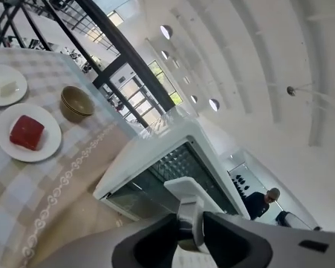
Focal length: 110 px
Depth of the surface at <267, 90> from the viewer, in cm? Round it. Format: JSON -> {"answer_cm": 257}
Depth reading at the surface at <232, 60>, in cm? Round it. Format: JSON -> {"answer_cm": 327}
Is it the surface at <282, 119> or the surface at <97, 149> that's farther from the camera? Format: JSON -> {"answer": "surface at <282, 119>"}
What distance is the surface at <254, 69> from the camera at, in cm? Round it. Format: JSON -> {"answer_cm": 263}
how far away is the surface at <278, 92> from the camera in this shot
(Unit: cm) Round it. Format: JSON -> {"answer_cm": 216}
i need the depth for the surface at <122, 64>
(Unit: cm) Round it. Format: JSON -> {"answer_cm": 61}
